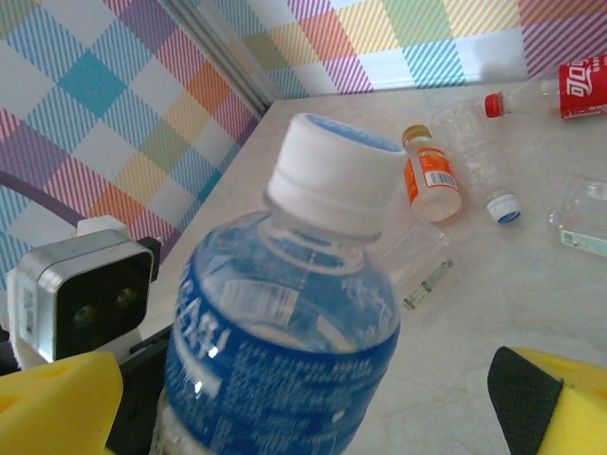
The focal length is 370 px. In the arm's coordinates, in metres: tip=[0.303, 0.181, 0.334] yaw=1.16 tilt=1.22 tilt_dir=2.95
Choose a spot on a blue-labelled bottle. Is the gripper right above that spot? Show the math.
Blue-labelled bottle: pixel (275, 362)
Spot straight below the gripper: (332, 385)
Offset right in the image ≈ -0.007 m
Offset up in the image ≈ 0.003 m
Image right, in the arm's axes = (cos(yaw), sin(yaw)) = (cos(1.16), sin(1.16)) = (0.399, 0.917)
Image up, in the arm's axes = (-sin(yaw), cos(yaw)) = (-0.917, 0.399)
Move = offset right × image right + offset up × image up = -0.007 × (0.399, 0.917) + 0.003 × (-0.917, 0.399) = (-0.006, -0.005) m
New position = tip + move = (0.303, 0.181) + (-0.006, -0.005) = (0.297, 0.176) m
Distance to move = √((-0.006)² + (-0.005)²) = 0.008 m
Lined up (within 0.02 m)? 0.008 < 0.02, so yes
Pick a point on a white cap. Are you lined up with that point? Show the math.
White cap: pixel (505, 209)
Spot straight below the gripper: (332, 385)
Offset right in the image ≈ 0.090 m
Offset up in the image ≈ 0.245 m
Image right, in the arm's axes = (cos(yaw), sin(yaw)) = (cos(1.16), sin(1.16)) = (0.399, 0.917)
Image up, in the arm's axes = (-sin(yaw), cos(yaw)) = (-0.917, 0.399)
Move = offset right × image right + offset up × image up = 0.090 × (0.399, 0.917) + 0.245 × (-0.917, 0.399) = (-0.189, 0.180) m
New position = tip + move = (0.303, 0.181) + (-0.189, 0.180) = (0.114, 0.361) m
Distance to move = √((-0.189)² + 0.180²) = 0.261 m
Lined up (within 0.02 m)? 0.261 ≥ 0.02, so no
